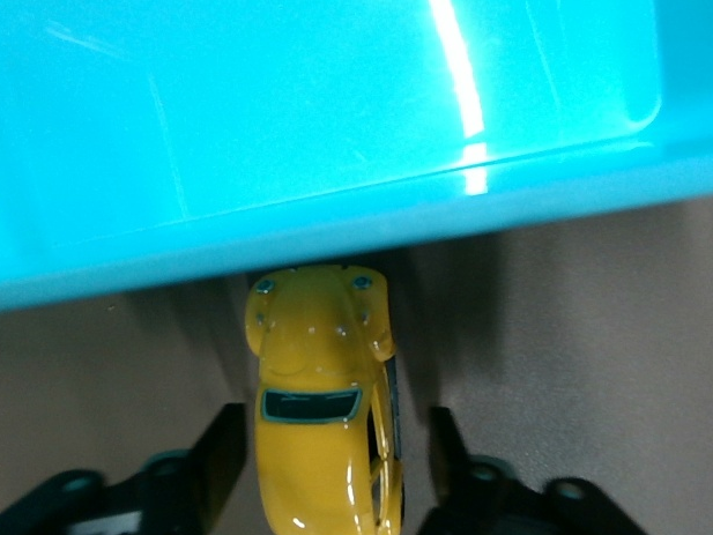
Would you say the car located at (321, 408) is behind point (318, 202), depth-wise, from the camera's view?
No

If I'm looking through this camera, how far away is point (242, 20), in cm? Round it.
15 cm

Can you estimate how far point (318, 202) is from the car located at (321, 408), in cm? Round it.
7 cm

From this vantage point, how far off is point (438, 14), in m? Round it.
0.14 m

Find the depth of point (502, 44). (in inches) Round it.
5 in

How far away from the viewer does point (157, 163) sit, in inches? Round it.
6 in

